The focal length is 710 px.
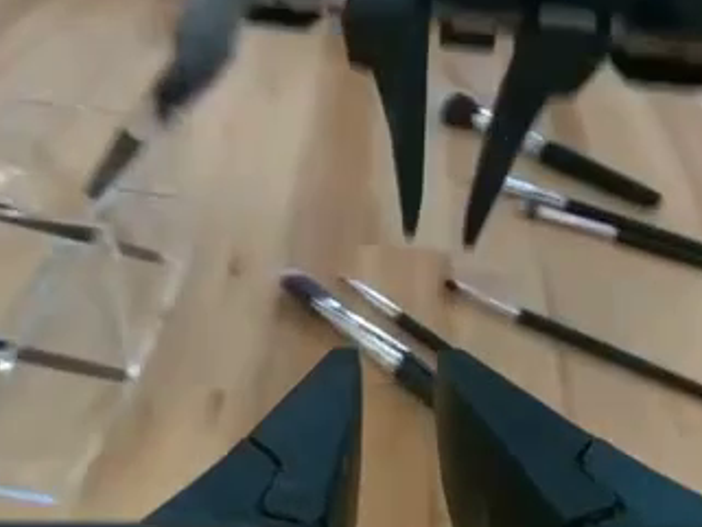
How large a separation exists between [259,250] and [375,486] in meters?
0.13

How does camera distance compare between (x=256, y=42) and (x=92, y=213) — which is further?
(x=256, y=42)

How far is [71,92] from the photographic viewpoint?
431 mm

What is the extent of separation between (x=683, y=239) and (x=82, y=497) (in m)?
0.30

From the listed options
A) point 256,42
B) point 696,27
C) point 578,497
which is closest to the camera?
point 578,497

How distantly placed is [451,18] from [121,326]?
0.18m

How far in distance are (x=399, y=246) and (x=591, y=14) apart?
0.15 meters

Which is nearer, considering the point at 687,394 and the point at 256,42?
the point at 687,394

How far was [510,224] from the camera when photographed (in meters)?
0.37

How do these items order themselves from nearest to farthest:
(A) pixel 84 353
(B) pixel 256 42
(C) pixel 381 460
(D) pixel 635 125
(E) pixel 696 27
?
(E) pixel 696 27, (C) pixel 381 460, (A) pixel 84 353, (D) pixel 635 125, (B) pixel 256 42

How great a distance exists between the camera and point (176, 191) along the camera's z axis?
1.204 feet

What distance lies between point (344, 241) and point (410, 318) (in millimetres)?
59

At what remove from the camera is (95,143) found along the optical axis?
393mm

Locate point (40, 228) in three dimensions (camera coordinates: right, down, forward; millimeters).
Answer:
(-150, -17, 337)

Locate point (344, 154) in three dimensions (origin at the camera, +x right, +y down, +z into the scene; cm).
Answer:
(-0.4, -6.2, 40.3)

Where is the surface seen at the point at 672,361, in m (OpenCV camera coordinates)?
(0.138, 0.042, 0.306)

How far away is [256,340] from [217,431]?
4.7 centimetres

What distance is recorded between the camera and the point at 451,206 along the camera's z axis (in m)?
0.38

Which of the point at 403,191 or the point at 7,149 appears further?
the point at 7,149

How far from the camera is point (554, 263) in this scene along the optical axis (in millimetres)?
347

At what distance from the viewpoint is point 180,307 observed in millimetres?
307

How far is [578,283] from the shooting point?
339 millimetres

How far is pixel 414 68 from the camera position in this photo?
239 millimetres
